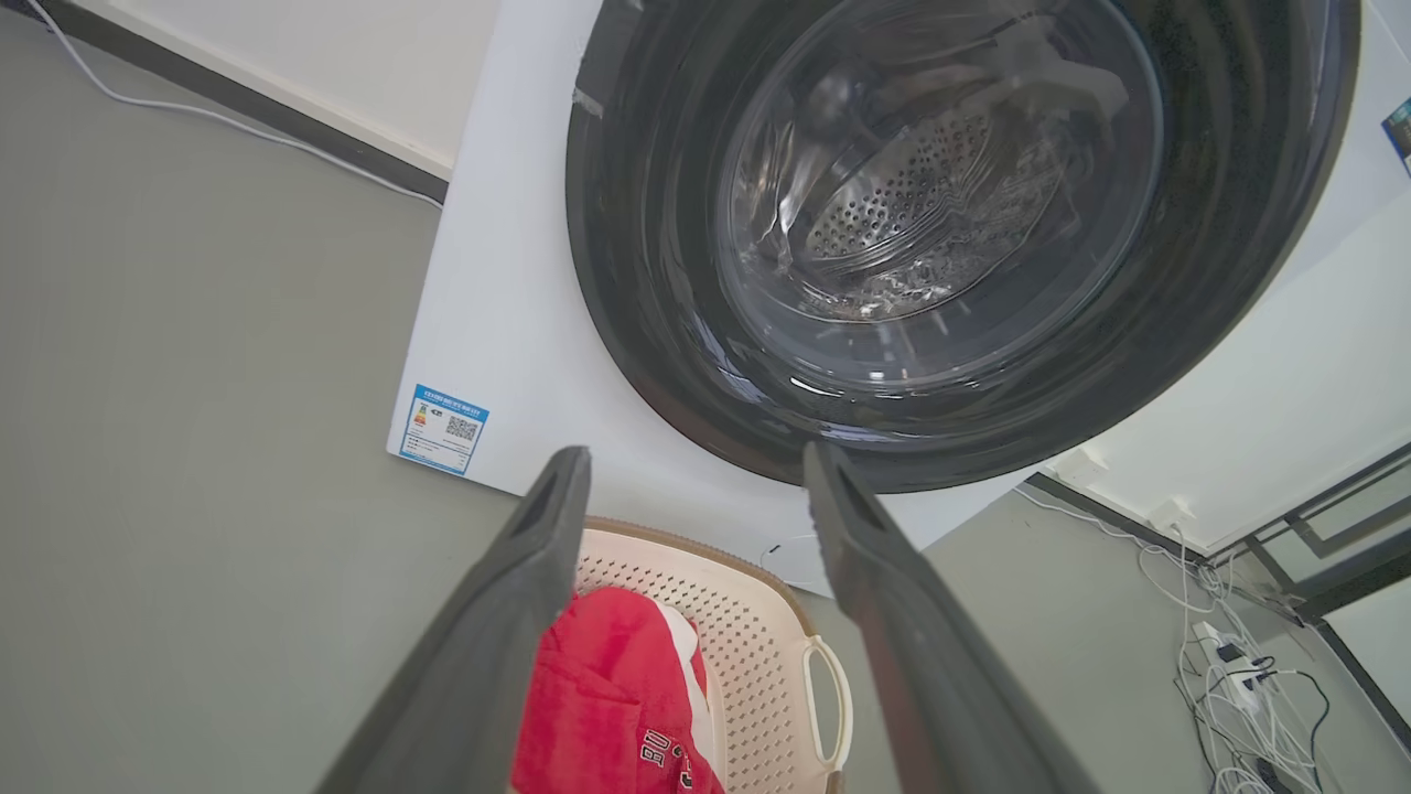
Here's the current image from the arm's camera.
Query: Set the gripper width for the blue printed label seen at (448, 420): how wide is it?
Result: 7.0 cm
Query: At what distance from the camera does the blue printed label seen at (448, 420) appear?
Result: 54.2 cm
